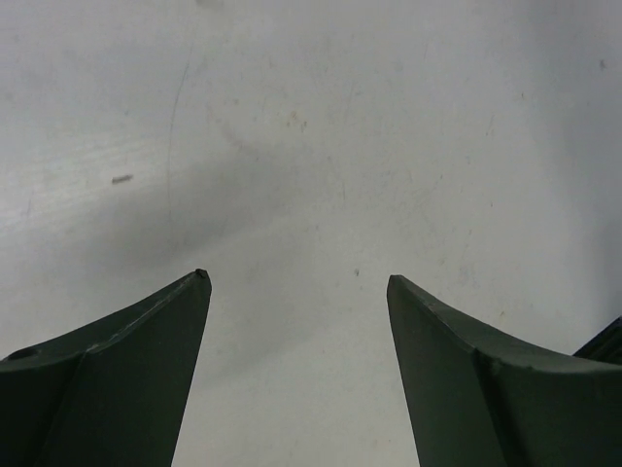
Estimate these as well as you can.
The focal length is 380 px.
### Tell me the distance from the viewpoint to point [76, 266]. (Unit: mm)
I'd say 226 millimeters.

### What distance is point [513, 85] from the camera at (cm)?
37.6 centimeters or so.

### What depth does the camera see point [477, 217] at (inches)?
Its depth is about 14.5 inches.

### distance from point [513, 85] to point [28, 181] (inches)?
Looks like 16.3 inches.

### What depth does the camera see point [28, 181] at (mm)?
Close to 213 millimeters.

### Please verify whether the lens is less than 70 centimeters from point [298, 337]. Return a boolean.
True

